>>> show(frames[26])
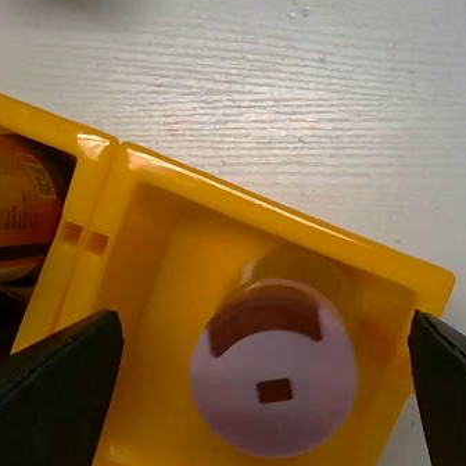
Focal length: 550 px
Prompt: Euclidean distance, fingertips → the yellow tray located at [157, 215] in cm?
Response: 8.7

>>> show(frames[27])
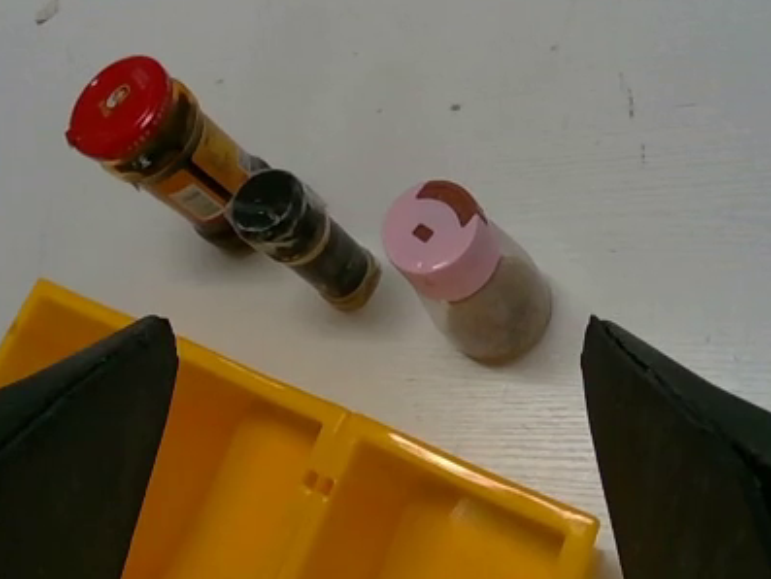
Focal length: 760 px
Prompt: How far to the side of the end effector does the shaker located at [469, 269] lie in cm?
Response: right: 3.1

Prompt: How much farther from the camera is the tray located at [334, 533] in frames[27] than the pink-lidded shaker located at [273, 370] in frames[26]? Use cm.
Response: 19.7

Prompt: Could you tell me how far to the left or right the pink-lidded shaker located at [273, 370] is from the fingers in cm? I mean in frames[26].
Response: right: 0.3

